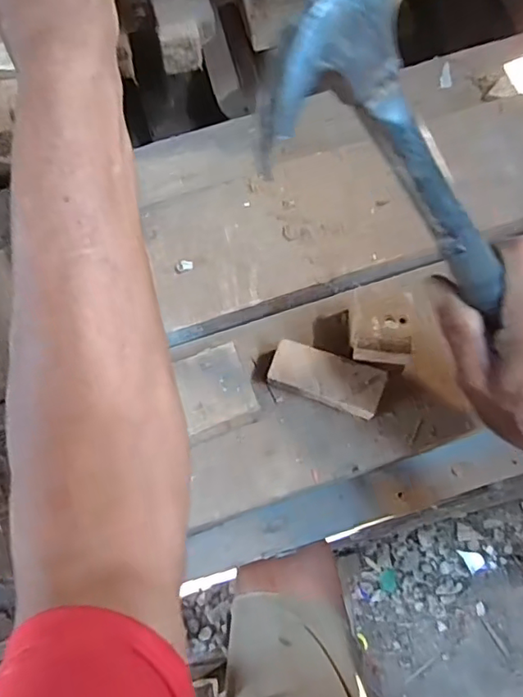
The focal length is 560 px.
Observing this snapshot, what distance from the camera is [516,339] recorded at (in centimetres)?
30.6

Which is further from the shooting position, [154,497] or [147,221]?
[147,221]

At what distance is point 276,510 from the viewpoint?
1.733 feet

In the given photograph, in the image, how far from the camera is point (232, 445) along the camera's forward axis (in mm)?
456

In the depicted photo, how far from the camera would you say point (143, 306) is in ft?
0.940

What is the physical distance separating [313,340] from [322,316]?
0.076 feet

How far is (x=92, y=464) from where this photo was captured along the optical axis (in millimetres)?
268

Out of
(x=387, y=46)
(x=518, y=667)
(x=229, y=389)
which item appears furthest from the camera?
(x=518, y=667)

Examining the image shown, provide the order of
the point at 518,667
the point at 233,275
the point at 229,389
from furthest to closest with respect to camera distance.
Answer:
the point at 518,667 > the point at 233,275 > the point at 229,389

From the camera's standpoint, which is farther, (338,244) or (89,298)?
(338,244)

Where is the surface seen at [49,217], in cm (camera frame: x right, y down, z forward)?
(-9.6, -5.9, 26.7)

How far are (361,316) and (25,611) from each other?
292 millimetres

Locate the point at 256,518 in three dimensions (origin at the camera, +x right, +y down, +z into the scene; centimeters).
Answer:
(-0.2, 16.0, 52.4)

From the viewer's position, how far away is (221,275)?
48.0cm

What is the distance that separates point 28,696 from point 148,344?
15.4 centimetres

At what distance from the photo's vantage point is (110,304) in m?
0.274

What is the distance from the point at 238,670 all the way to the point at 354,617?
1.206 meters

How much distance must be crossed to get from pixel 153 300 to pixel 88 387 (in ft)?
0.185

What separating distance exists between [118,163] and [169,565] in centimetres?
19.8

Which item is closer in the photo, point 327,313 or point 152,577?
point 152,577

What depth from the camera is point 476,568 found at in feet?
5.272

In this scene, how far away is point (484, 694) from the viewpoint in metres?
1.530

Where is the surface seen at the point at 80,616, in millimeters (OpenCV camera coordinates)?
(-74, 111, 235)
